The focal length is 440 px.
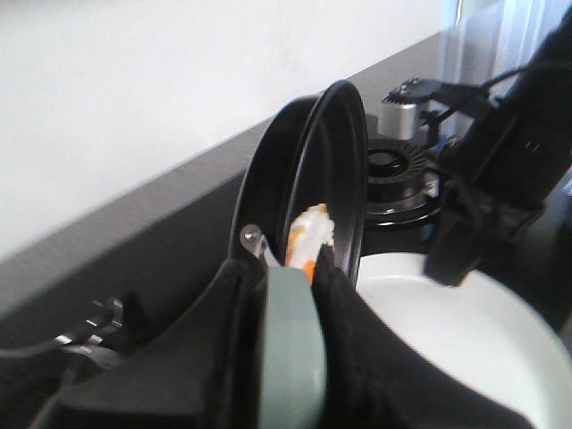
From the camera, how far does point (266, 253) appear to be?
14.3 cm

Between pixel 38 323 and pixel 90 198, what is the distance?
0.593 feet

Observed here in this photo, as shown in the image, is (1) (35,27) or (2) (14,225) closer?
(1) (35,27)

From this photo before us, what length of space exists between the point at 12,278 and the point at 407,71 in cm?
75.6

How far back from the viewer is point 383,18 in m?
0.86

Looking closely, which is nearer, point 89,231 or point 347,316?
point 347,316

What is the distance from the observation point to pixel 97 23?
0.51 metres

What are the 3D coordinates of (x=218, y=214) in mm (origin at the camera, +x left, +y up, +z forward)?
(88, -26, 562)

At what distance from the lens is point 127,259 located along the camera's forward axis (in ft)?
1.68

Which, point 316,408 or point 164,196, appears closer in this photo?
point 316,408

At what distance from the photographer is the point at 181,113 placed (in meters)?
0.63

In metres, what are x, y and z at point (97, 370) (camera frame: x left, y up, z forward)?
(0.144, -0.134, 0.336)

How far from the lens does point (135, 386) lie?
0.200 ft

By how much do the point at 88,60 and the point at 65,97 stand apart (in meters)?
0.05

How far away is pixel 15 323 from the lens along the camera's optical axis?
45.4cm

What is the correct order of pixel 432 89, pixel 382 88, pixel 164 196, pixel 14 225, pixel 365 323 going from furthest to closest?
pixel 382 88, pixel 164 196, pixel 14 225, pixel 432 89, pixel 365 323

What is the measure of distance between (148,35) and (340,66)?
0.38 metres

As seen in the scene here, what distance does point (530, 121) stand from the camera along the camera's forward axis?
26.5 centimetres

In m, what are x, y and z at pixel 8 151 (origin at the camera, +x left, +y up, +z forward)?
(0.309, 0.048, 0.490)

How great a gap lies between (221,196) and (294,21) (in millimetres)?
319

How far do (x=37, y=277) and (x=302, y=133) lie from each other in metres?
0.47

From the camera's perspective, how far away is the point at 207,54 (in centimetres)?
62.2

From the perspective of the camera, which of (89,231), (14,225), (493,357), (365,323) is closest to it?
(365,323)
